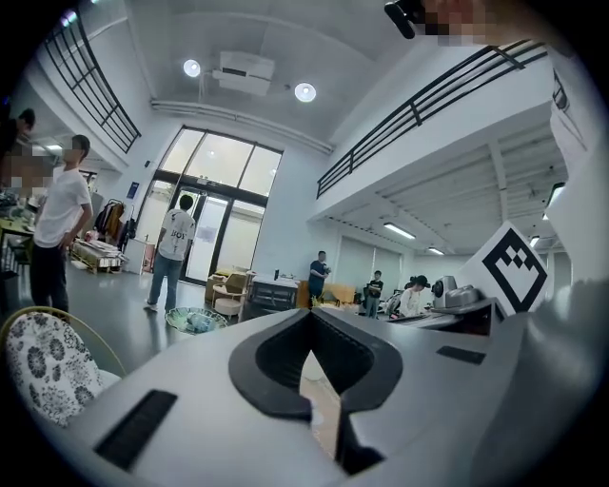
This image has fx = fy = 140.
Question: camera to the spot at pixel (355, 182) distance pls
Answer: The spot at pixel (355, 182) sits about 224 centimeters away.

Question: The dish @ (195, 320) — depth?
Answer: Estimated at 30 centimeters.

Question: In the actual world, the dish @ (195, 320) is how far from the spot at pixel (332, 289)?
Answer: Just about 407 centimeters.

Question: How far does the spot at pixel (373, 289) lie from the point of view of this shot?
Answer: It's 393 centimeters away.

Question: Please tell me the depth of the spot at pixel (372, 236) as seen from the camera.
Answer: Roughly 491 centimeters from the viewpoint.

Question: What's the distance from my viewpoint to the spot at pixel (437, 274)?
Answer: Close to 448 centimeters.

